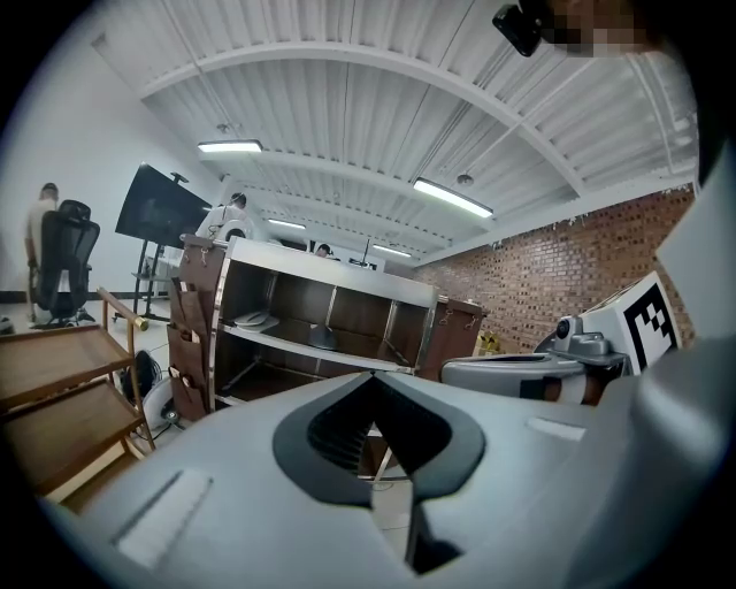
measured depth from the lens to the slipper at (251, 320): 57 centimeters
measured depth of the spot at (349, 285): 54 centimeters
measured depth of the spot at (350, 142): 185 centimeters
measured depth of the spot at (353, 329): 96 centimeters
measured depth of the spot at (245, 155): 215 centimeters
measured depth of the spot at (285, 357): 91 centimeters
